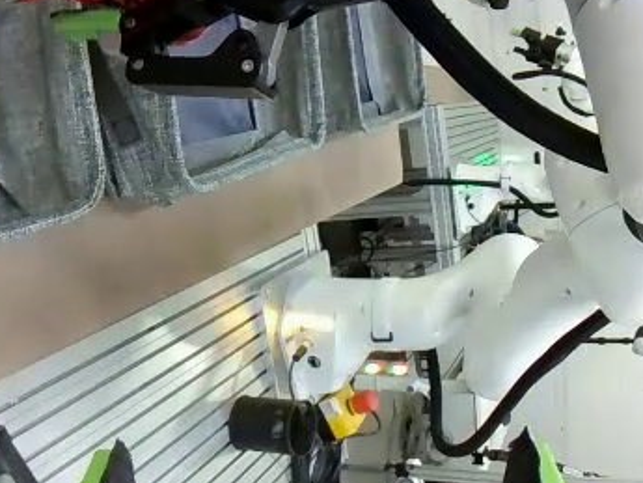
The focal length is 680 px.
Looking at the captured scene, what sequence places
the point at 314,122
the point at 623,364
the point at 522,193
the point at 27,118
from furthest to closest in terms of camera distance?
1. the point at 623,364
2. the point at 522,193
3. the point at 314,122
4. the point at 27,118

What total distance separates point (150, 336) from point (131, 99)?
0.371 m

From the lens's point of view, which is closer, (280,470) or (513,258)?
(513,258)

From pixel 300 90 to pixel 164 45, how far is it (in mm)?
466

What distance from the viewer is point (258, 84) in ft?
0.851

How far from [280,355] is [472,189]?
4.077ft

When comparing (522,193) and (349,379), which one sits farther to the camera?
(522,193)

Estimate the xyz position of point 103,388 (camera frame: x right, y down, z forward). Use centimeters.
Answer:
(-23.9, 16.1, 70.6)

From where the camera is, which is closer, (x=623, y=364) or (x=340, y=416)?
(x=340, y=416)

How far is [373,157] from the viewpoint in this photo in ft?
3.488

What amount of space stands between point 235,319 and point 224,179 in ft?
1.448

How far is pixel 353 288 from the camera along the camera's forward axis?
1028 millimetres

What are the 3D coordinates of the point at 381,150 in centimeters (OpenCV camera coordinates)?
(9.8, -14.9, 109.8)

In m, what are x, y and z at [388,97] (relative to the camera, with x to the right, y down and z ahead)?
(0.107, -0.228, 1.055)

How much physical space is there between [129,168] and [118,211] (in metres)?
0.042

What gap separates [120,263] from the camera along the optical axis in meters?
0.539

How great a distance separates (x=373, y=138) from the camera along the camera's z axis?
1.065 metres

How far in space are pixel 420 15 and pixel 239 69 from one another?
83 mm

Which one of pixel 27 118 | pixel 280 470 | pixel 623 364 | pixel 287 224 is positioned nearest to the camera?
pixel 27 118

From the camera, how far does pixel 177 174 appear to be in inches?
19.18

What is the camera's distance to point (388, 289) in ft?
3.295

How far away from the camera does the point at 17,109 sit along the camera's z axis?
0.424 meters

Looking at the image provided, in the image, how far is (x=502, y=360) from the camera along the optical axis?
2.828ft
